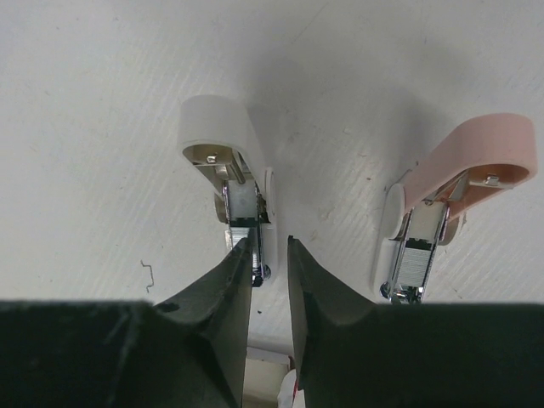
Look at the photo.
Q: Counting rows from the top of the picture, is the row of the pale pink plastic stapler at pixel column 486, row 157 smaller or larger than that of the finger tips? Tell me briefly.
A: The row number is smaller for the pale pink plastic stapler at pixel column 486, row 157.
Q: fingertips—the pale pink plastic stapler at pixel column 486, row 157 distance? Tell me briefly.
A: 9.0 centimeters in a straight line.
